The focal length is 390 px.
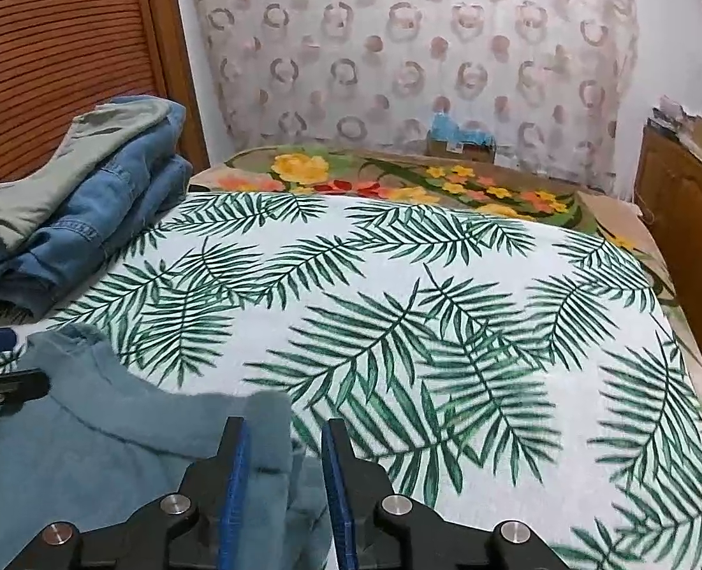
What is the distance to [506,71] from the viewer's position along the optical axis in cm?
157.5

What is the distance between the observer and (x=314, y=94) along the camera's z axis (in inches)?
73.86

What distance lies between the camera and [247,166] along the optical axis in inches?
49.05

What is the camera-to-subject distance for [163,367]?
0.719ft

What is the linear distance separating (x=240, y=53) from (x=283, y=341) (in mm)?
2078

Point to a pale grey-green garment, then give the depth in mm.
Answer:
(64,171), 275 mm

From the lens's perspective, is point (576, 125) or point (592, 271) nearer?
point (592, 271)

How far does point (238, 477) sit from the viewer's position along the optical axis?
0.085 metres

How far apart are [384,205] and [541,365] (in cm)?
22.5

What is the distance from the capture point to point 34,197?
0.249m

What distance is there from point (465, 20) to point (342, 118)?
81.0cm

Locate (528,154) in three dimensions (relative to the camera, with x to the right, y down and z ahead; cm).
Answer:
(86.9, -64.1, 174.1)

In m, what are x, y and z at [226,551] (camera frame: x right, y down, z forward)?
(-0.022, 0.050, 0.061)

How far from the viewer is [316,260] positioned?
31.7 cm

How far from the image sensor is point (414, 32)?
1594mm

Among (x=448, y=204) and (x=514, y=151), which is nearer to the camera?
(x=448, y=204)

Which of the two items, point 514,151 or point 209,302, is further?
point 514,151

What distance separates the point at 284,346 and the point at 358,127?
188.5 cm
